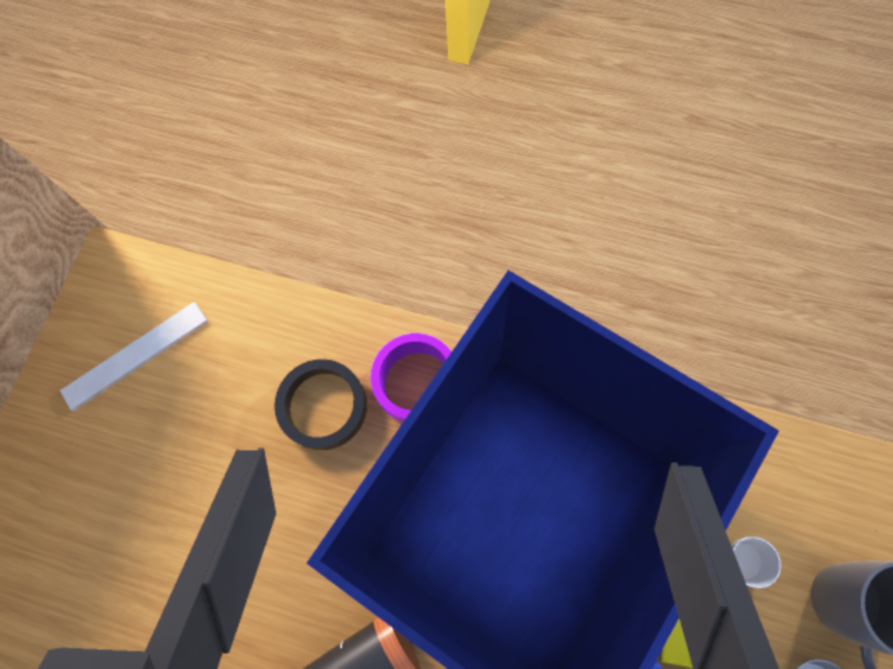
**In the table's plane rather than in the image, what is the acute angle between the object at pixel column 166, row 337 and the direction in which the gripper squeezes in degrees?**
38

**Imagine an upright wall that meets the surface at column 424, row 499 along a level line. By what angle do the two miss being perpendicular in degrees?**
0

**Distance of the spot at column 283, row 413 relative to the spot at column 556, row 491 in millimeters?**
306

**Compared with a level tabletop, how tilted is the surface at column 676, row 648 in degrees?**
0

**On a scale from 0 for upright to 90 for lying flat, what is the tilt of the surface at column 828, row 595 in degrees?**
4

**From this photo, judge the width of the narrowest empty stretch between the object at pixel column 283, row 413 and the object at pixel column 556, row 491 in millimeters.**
80

